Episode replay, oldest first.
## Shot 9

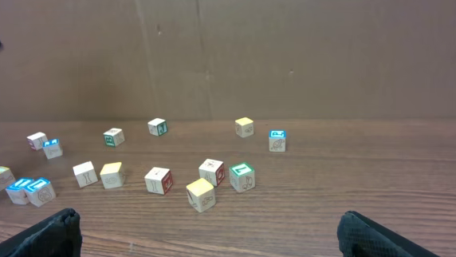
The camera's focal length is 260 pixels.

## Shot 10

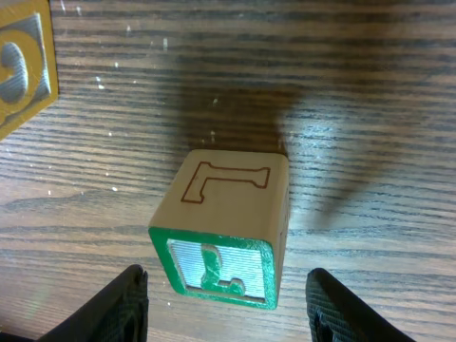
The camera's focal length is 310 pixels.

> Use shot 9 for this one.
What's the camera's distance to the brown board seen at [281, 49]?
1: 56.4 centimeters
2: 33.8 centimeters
1
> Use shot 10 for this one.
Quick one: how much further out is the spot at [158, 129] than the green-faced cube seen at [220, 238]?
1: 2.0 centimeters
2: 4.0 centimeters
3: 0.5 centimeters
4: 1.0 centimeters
1
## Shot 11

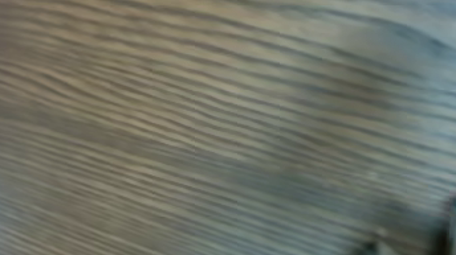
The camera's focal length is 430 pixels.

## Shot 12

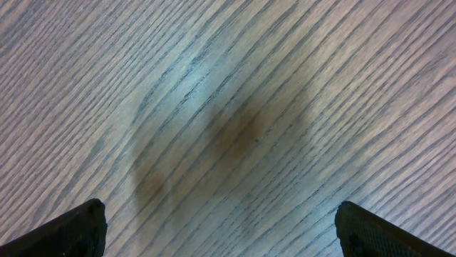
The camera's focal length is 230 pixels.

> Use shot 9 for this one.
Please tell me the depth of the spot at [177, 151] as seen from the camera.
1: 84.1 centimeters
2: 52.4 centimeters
2
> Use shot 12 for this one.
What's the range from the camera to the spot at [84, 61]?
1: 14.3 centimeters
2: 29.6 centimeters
1
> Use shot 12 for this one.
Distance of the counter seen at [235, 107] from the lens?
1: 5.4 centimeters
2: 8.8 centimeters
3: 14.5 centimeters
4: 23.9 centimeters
3
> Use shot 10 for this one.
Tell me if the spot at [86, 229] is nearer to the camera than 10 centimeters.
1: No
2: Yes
1
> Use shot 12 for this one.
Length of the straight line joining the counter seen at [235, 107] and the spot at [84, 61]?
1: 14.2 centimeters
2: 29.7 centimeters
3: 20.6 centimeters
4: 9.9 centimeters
4
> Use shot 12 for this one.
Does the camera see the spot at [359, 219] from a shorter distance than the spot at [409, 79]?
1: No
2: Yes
2
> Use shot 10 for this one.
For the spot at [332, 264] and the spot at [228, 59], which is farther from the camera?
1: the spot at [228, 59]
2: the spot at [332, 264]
2
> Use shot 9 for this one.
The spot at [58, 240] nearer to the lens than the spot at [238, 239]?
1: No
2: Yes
2
